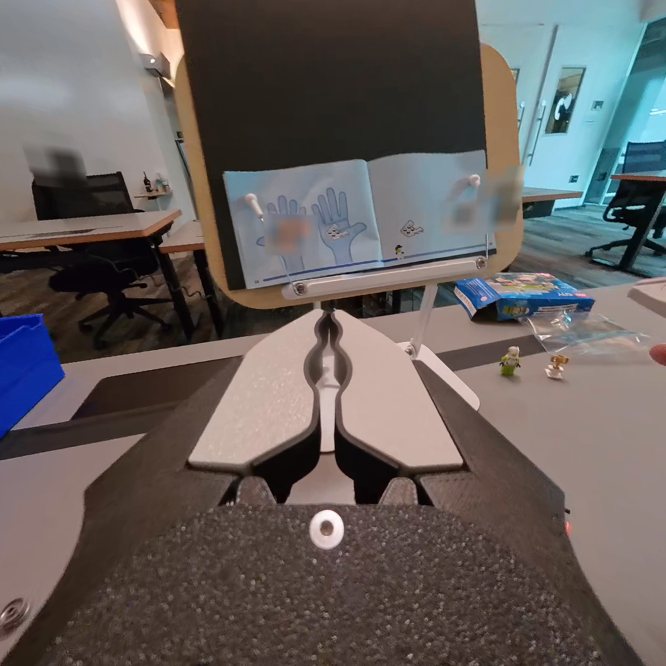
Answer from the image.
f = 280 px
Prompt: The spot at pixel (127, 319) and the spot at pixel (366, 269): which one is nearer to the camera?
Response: spot at pixel (366, 269)

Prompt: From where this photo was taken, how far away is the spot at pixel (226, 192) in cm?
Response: 25.3

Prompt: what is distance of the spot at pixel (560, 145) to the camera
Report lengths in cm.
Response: 456.1

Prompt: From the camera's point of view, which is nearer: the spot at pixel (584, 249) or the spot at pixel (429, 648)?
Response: spot at pixel (429, 648)

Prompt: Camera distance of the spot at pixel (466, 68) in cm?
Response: 29.1

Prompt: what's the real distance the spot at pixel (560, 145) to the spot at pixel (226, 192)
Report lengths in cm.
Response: 637.9

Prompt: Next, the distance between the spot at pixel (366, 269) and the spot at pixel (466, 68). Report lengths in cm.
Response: 23.1

